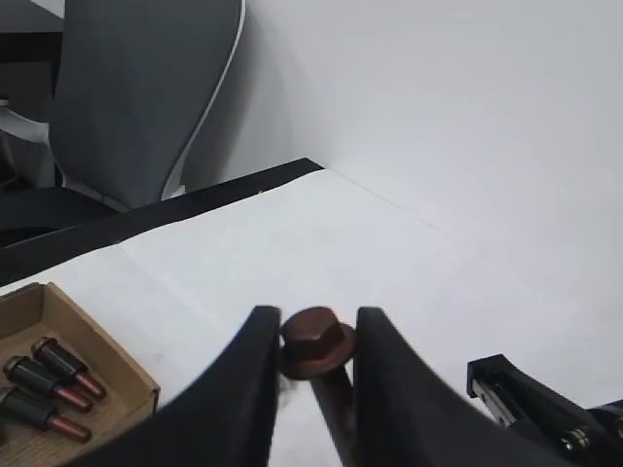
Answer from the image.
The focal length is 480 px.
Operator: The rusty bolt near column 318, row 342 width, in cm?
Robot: 1.6 centimetres.
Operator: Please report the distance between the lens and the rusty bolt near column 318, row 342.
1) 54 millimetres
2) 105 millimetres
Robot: 2) 105 millimetres
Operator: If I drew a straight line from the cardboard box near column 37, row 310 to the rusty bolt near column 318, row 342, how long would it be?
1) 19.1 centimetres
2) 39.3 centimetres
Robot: 2) 39.3 centimetres
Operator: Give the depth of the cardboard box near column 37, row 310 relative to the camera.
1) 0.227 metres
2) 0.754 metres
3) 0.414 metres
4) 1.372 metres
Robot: 3) 0.414 metres
